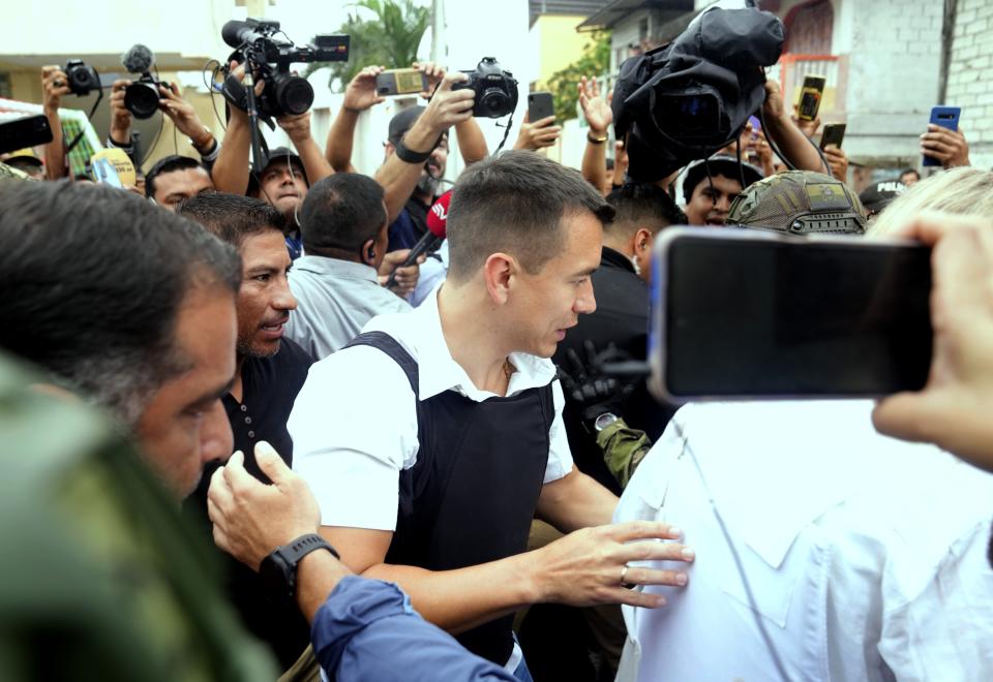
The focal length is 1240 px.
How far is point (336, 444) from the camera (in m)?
1.76
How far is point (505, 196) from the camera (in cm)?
200.6
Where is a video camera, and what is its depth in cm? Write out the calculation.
Pixel: (695, 90)
Opposite edges: (629, 154), (774, 16)
Apparent size = √((774 − 629)² + (154 − 16)²) = 200 px
True size ≈ 40.0 cm
Distance from the camera = focal length × true size / apparent size = 1240 × 40.0 / 200 = 248.0 cm
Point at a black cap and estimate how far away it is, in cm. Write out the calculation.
Pixel: (718, 169)
Opposite edges: (683, 179), (755, 166)
Apparent size = √((755 − 683)² + (179 − 166)²) = 73 px
True size ≈ 17.3 cm
Distance from the camera = focal length × true size / apparent size = 1240 × 17.3 / 73 = 293.9 cm
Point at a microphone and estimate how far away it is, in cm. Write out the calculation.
Pixel: (429, 235)
Opposite edges: (392, 285), (451, 190)
Apparent size = √((451 − 392)² + (285 − 190)²) = 112 px
True size ≈ 26.8 cm
Distance from the camera = focal length × true size / apparent size = 1240 × 26.8 / 112 = 296.7 cm
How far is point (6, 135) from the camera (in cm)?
248.4
